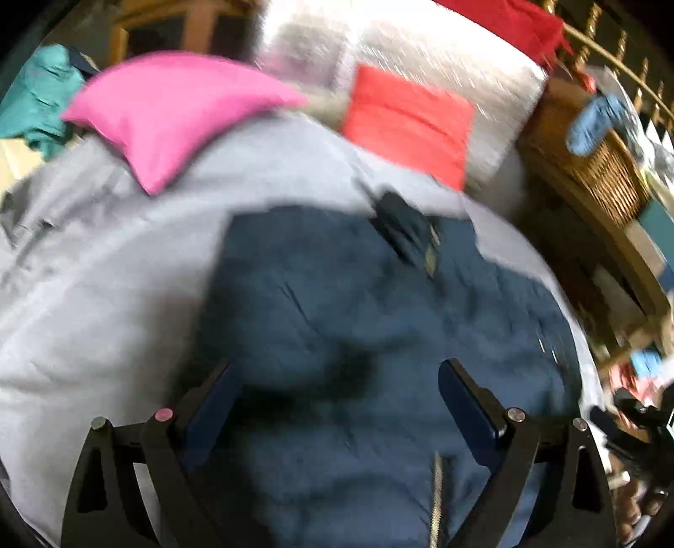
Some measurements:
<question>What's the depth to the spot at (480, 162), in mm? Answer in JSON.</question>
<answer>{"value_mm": 784}</answer>
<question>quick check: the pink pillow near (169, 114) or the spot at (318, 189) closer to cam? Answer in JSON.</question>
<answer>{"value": "pink pillow near (169, 114)"}</answer>
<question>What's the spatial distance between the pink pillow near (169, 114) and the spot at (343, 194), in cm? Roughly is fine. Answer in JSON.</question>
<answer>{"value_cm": 31}</answer>
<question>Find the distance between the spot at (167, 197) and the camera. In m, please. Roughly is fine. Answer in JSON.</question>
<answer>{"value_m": 0.29}</answer>
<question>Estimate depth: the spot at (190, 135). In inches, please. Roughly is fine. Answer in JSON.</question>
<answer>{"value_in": 11}</answer>
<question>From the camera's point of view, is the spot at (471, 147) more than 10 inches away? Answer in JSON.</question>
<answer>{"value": true}</answer>
